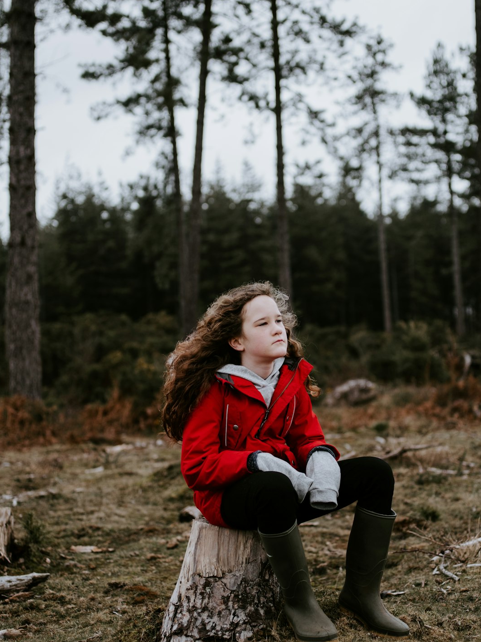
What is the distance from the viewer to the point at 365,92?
29.1m

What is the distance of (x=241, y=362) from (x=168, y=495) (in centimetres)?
330

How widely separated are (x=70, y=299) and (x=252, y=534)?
35.0 meters

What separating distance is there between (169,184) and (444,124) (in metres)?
16.2

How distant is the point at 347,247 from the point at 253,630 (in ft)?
150

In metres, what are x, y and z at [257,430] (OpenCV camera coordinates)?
(0.08, 0.51, 3.05)

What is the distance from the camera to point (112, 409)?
34.7 ft

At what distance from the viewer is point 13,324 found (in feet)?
34.5

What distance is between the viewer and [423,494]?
215 inches

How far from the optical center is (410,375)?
46.0ft

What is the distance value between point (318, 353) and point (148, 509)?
15184 mm

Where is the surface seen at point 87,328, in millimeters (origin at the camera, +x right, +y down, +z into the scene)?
(-4561, 217, 20087)

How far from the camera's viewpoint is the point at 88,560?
4358 millimetres

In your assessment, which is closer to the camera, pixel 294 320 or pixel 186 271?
pixel 294 320

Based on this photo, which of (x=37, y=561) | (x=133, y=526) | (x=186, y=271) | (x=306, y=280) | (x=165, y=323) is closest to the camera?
(x=37, y=561)

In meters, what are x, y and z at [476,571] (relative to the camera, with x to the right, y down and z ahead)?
(1.31, 1.39, 3.57)

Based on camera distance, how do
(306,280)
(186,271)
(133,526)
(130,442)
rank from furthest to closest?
(306,280)
(186,271)
(130,442)
(133,526)

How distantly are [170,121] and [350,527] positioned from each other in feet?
54.6

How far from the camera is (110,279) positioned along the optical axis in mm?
39402

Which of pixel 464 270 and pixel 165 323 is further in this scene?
pixel 464 270

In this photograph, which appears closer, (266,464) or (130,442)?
(266,464)

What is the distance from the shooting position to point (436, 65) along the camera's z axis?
3001cm

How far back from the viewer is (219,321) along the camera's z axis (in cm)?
323
